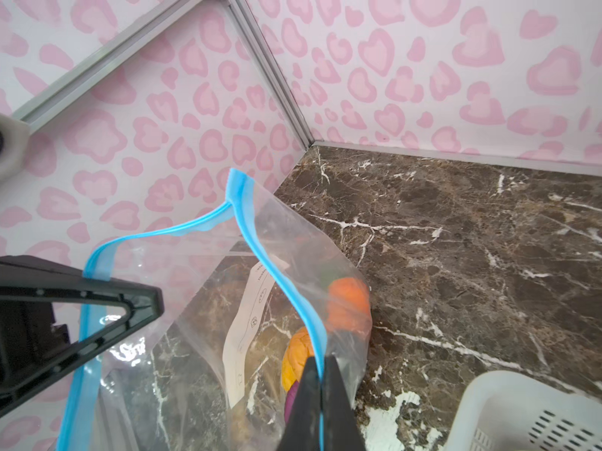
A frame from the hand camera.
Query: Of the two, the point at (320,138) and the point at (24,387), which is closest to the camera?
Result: The point at (24,387) is the nearer one.
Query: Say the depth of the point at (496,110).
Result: Around 15.5 inches.
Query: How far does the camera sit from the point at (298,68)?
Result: Its depth is about 24.0 inches.
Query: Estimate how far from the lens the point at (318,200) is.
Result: It's about 23.3 inches away.
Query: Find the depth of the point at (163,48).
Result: Looks like 20.5 inches.
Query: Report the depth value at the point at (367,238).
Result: Maybe 18.3 inches.
